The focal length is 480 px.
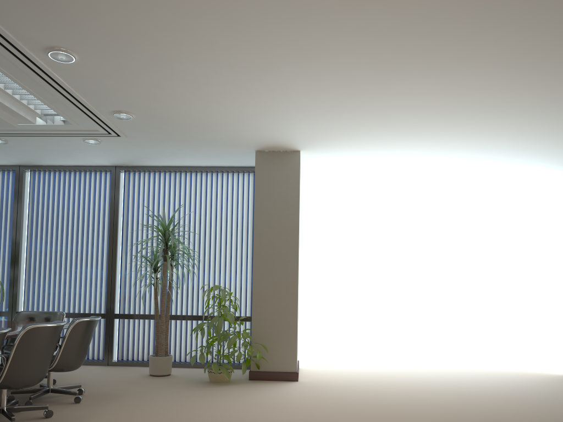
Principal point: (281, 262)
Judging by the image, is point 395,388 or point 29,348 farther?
point 395,388

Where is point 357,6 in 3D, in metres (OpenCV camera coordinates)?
(0.50, -1.69, 3.20)

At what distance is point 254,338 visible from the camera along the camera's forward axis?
635 centimetres

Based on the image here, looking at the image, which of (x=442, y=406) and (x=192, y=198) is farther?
(x=192, y=198)

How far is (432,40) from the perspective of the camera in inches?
142

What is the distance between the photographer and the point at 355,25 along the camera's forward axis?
3.42m

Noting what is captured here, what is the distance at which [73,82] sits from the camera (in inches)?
175

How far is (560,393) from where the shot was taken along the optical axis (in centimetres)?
579

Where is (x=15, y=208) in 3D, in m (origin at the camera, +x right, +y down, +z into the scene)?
(-4.11, -0.83, 7.48)

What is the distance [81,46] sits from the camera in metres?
3.80

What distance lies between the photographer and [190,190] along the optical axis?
7.53 meters

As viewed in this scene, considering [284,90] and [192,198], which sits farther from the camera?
[192,198]

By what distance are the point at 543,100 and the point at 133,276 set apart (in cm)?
581

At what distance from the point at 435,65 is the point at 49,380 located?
4729mm

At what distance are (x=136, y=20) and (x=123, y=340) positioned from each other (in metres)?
5.16

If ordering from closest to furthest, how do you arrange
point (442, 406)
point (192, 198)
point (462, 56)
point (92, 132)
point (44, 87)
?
point (462, 56) < point (44, 87) < point (442, 406) < point (92, 132) < point (192, 198)

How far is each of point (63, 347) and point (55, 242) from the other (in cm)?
338

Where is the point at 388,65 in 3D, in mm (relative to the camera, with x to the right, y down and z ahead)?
(883, -1632, 4005)

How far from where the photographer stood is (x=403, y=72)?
414 cm

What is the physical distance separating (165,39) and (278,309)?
363cm

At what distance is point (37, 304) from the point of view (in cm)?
753

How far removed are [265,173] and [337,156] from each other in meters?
1.06

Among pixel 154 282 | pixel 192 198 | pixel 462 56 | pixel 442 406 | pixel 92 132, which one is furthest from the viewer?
pixel 192 198
